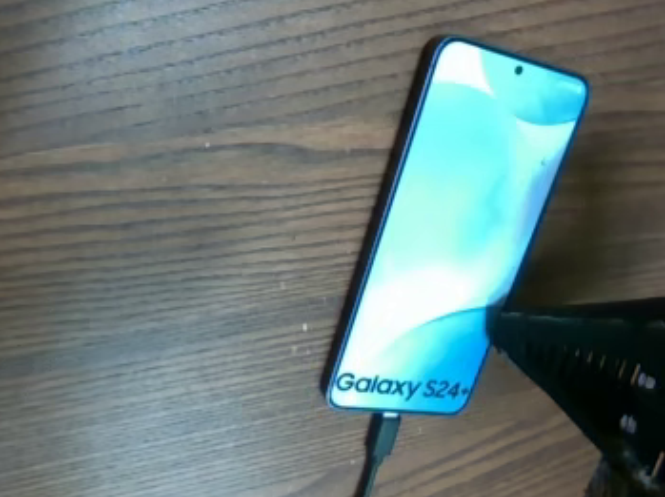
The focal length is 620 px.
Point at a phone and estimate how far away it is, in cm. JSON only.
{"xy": [494, 103], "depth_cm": 23.8}
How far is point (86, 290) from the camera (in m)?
0.23
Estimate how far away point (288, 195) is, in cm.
23.7
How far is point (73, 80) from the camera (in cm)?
20.1
